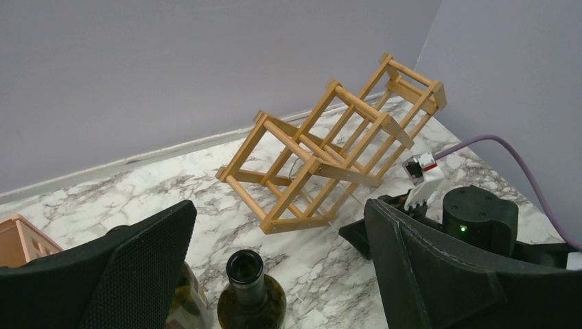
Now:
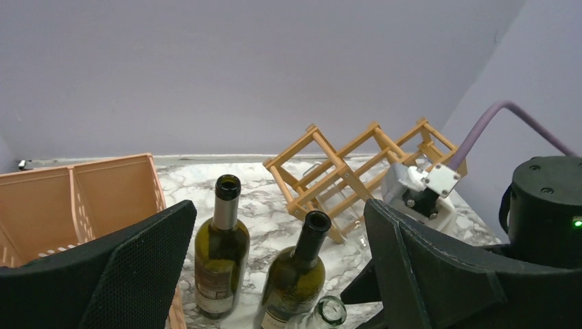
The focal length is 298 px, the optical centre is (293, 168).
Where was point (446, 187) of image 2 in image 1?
moved
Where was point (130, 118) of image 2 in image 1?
[45, 135]
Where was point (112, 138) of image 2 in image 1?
[36, 162]
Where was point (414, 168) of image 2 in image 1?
moved
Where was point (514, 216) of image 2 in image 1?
moved
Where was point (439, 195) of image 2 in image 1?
moved
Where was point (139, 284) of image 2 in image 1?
on the gripper
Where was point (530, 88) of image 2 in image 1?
out of view
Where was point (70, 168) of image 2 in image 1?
out of view
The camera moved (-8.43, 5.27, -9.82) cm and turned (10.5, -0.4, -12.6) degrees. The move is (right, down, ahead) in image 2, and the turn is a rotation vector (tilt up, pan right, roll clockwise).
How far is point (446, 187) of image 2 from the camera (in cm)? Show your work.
Same point in image 1: it moved, so can't triangulate
Depth ≈ 21.2 cm
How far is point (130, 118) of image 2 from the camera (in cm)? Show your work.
Same point in image 1: (45, 135)
Lens distortion: small
With the camera's turn undone = (45, 135) rotated by (-10.5, 0.4, 12.6) degrees = (60, 138)
Disparity in x = 60 - 130 = -70 px
Pixels from centre = 60 - 293 = -233 px
Depth = (focal length · move right - pixels from centre · move ahead) / disparity = (298 · (-8.43) - (-233) · (-9.82)) / (-70) = (-2512.14 - 2288.06) / (-70) = -4800.2 / (-70) = 68.6 cm
